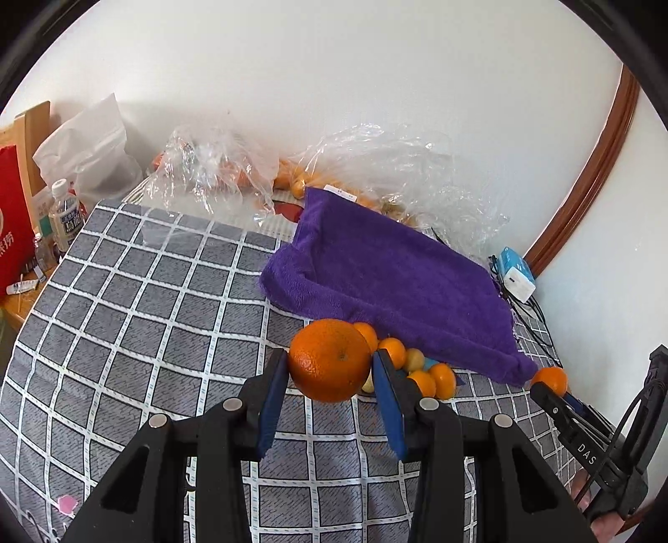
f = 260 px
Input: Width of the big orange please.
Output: 0.038 m
